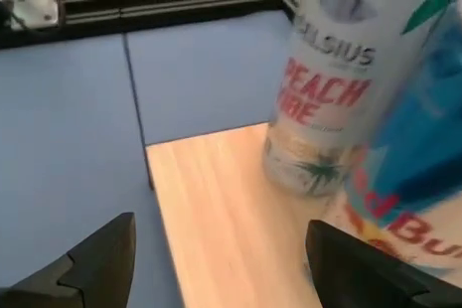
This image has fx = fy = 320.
Check whether the blue Red Bull can at x=426, y=160 sits less than 5 in away from the jaw tips.
Answer:
Yes.
